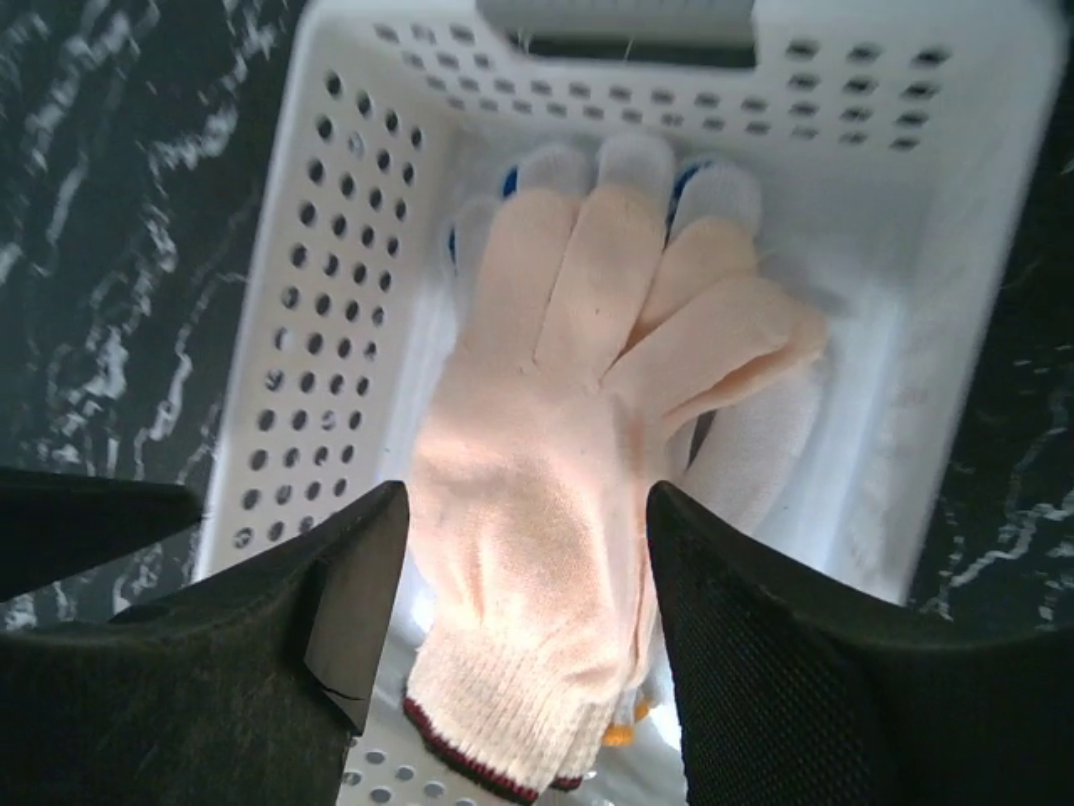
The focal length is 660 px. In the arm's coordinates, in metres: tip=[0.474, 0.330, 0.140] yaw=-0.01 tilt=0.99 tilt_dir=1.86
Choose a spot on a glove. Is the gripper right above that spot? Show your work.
Glove: at (549, 423)
Spot straight below the gripper: (625, 483)
Error right in the picture: about -0.025 m
Error up in the picture: about 0.021 m
Picture right, in the arm's axes = (cos(yaw), sin(yaw)) = (cos(-0.01), sin(-0.01)) = (1.000, -0.010)
Picture up, in the arm's axes = (-sin(yaw), cos(yaw)) = (0.010, 1.000)
Move = error right * picture right + error up * picture up = -0.025 * (1.000, -0.010) + 0.021 * (0.010, 1.000) = (-0.025, 0.021) m
Target = tip + move = (0.474, 0.330) + (-0.025, 0.021) = (0.449, 0.351) m
Distance to move = sqrt((-0.025)^2 + 0.021^2) = 0.033 m
Lined up (within 0.02 m)? 0.033 >= 0.02, so no
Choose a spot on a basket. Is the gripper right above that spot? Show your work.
Basket: at (885, 121)
Spot straight below the gripper: (625, 483)
Error right in the picture: about 0.081 m
Error up in the picture: about 0.109 m
Picture right, in the arm's axes = (cos(yaw), sin(yaw)) = (cos(-0.01), sin(-0.01)) = (1.000, -0.010)
Picture up, in the arm's axes = (-sin(yaw), cos(yaw)) = (0.010, 1.000)
Move = error right * picture right + error up * picture up = 0.081 * (1.000, -0.010) + 0.109 * (0.010, 1.000) = (0.082, 0.108) m
Target = tip + move = (0.474, 0.330) + (0.082, 0.108) = (0.556, 0.438) m
Distance to move = sqrt(0.082^2 + 0.108^2) = 0.136 m
Lined up (within 0.02 m)? 0.136 >= 0.02, so no
